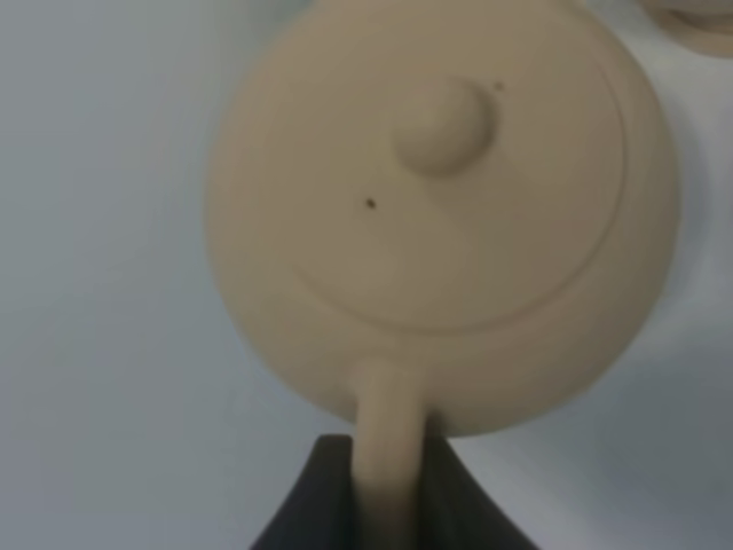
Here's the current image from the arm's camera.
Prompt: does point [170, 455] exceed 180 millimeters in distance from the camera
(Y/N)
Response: Y.

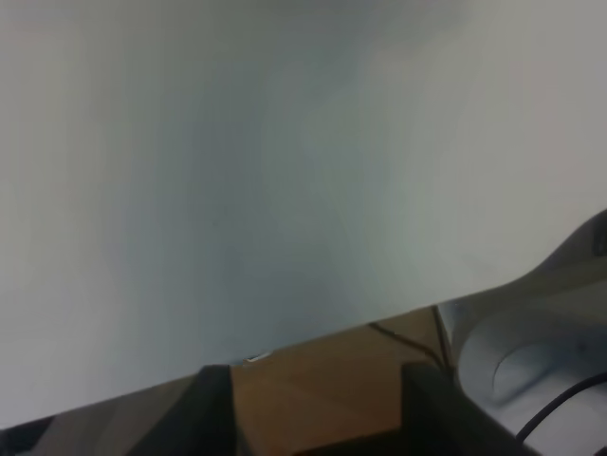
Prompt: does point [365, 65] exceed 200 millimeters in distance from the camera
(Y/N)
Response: Y.

